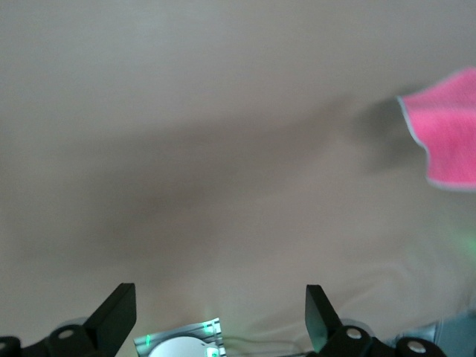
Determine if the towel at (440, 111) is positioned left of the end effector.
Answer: no
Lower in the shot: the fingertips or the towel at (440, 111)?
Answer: the fingertips
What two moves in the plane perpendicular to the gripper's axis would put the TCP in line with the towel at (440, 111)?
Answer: right 309 millimeters, up 143 millimeters
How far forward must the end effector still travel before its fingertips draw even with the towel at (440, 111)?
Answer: ~276 millimeters
